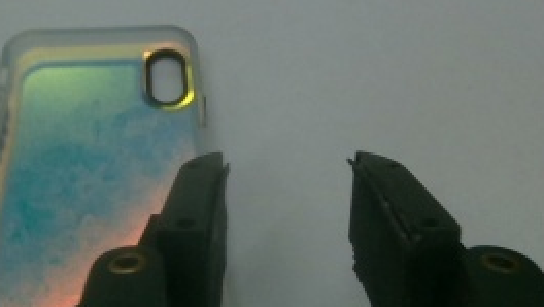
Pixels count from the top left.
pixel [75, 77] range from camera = 0.177 metres
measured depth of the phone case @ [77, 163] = 0.155 metres
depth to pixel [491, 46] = 0.227 metres
